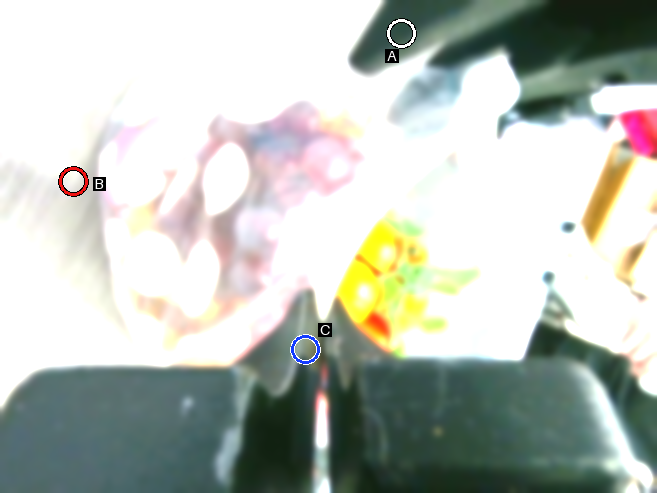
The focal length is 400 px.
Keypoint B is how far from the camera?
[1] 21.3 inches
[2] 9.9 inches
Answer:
[2]
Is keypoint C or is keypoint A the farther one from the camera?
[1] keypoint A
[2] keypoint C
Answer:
[1]
